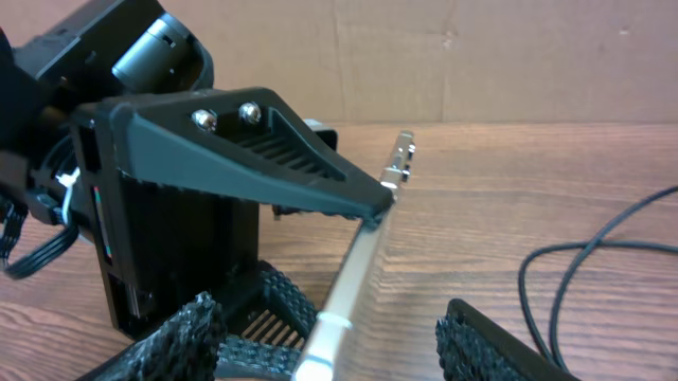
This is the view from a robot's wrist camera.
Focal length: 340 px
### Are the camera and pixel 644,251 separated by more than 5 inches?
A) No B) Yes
B)

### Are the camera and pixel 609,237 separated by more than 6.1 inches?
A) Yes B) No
A)

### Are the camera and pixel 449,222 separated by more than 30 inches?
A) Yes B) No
B)

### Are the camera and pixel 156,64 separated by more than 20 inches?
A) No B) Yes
A)

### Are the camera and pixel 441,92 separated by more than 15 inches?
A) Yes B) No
A)

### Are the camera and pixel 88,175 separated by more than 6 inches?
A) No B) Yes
A)

